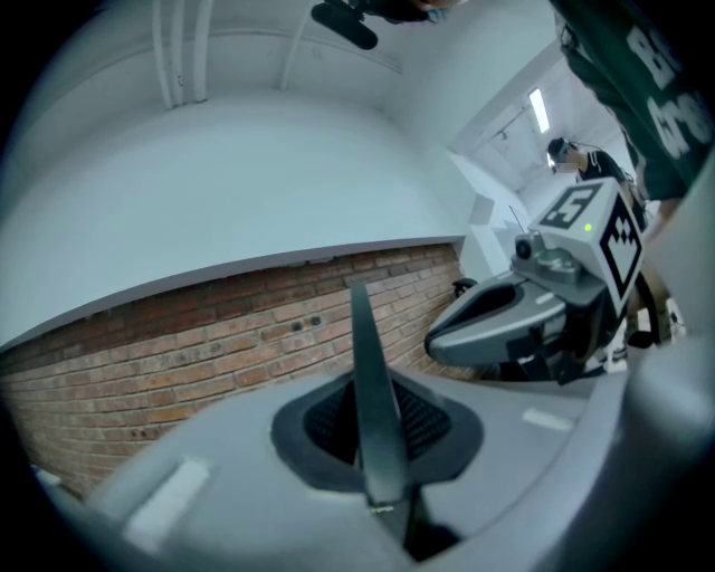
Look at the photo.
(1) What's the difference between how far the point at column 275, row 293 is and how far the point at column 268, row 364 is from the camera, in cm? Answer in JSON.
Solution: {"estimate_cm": 8.4}
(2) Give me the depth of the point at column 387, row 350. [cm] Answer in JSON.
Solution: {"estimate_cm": 69.0}
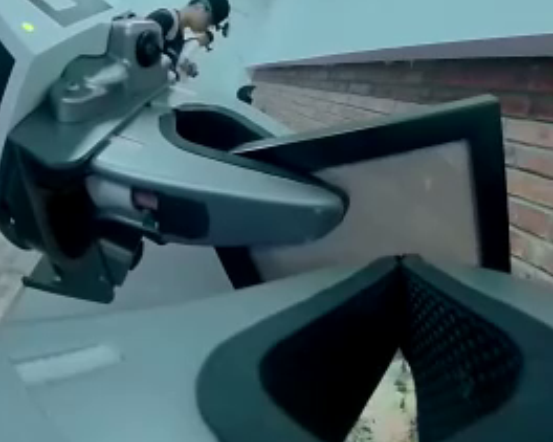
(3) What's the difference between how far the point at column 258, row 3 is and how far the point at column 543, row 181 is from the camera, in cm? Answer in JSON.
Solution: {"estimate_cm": 328.4}
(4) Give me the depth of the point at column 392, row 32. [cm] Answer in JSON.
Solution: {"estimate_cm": 82.3}
